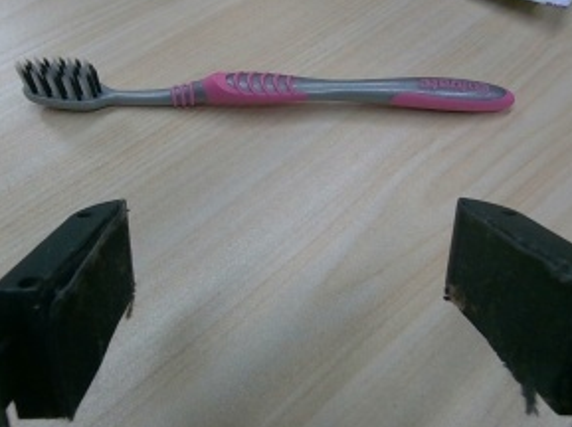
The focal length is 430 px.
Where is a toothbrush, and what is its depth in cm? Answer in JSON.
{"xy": [64, 87], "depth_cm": 15.9}
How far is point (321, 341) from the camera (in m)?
0.121
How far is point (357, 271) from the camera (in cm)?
13.2
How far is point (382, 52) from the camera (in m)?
0.182
